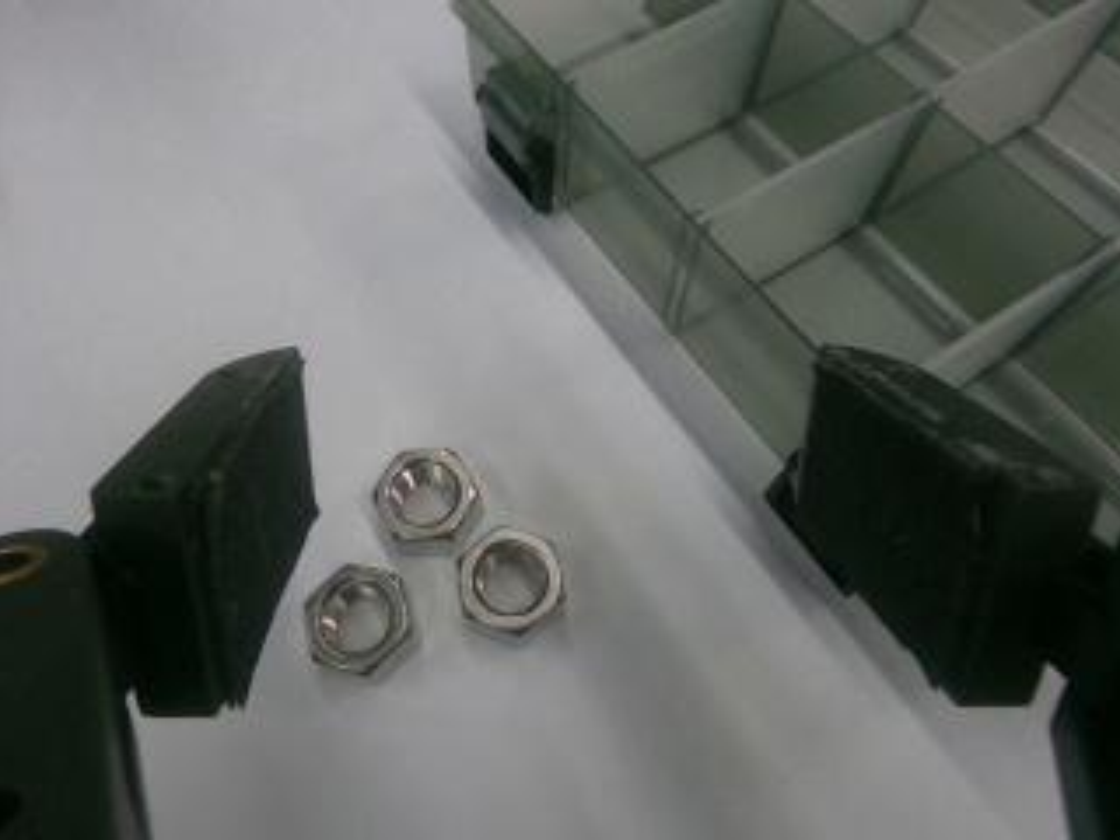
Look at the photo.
Measured across, the small shiny metal nut near (425,477) comes to 1 in.
Along the camera's viewing axis, the small shiny metal nut near (425,477) is 7 in out.
